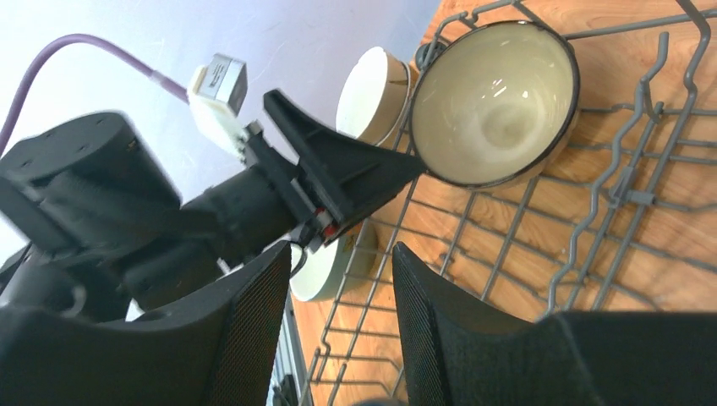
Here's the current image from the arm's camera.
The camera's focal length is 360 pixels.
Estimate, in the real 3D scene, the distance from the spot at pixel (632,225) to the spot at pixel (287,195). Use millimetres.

222

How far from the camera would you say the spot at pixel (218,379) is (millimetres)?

71

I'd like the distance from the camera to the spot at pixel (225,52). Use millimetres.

516

